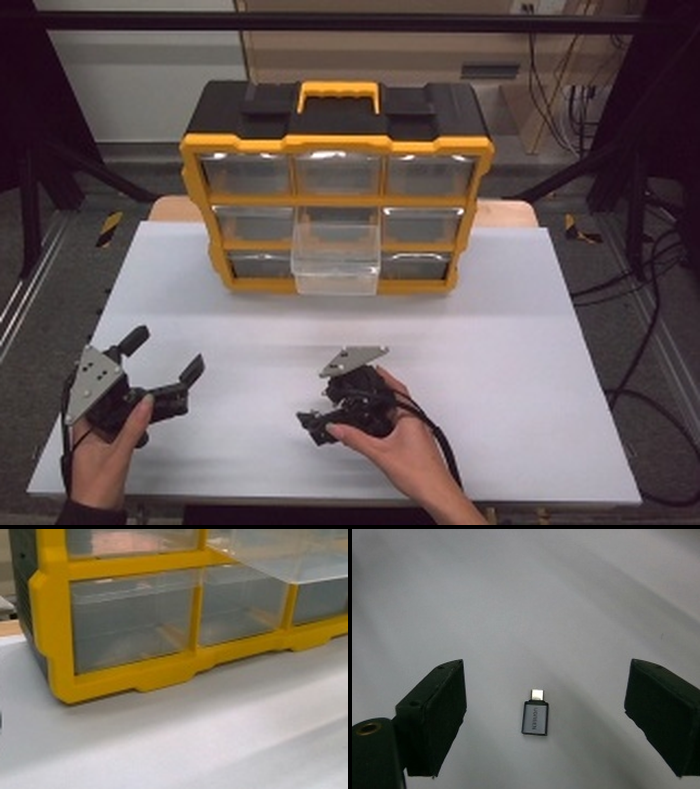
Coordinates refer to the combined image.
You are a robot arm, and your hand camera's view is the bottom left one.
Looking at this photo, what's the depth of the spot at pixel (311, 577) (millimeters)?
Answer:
252 mm, roughly.
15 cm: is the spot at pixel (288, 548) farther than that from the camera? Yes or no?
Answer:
Yes.
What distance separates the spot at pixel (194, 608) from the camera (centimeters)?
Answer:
Close to 33.3 cm.
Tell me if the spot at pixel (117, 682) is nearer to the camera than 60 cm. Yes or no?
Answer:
Yes.
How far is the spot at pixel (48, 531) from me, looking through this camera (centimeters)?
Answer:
Depth: 23.1 cm.
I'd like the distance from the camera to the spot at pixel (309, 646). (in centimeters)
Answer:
That's 43.3 cm.
